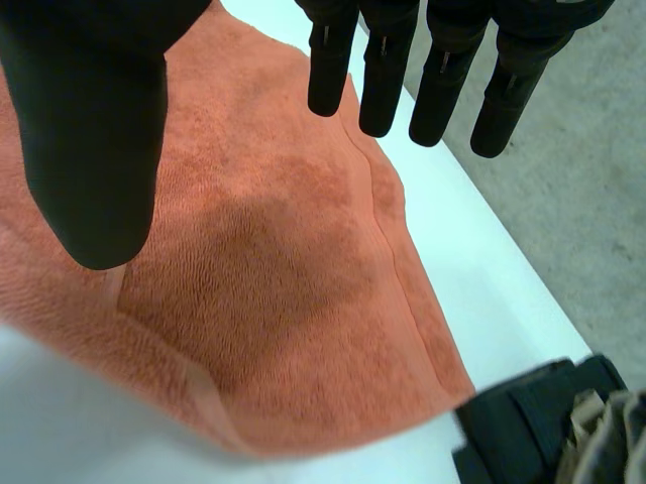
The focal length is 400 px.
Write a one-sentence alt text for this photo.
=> Black robotic fingers hover over an orange towel spread on a white table.
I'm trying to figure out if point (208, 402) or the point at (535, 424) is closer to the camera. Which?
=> Point (208, 402)
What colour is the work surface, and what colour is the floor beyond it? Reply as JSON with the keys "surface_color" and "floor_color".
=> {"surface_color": "white", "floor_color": "grey"}
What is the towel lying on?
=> A white table
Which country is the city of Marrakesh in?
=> Morocco
